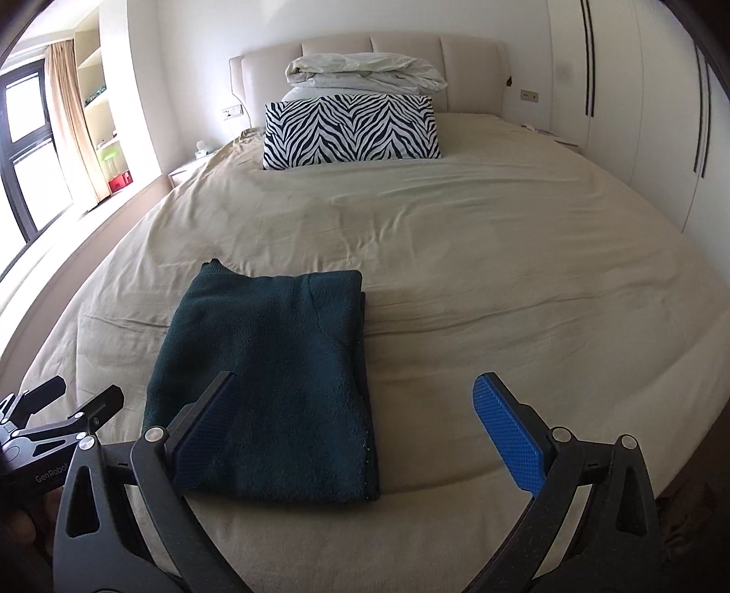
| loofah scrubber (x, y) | Loofah scrubber not visible |
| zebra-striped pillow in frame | Y |
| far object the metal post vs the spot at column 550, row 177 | Not visible |
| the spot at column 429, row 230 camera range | 50.5 cm |
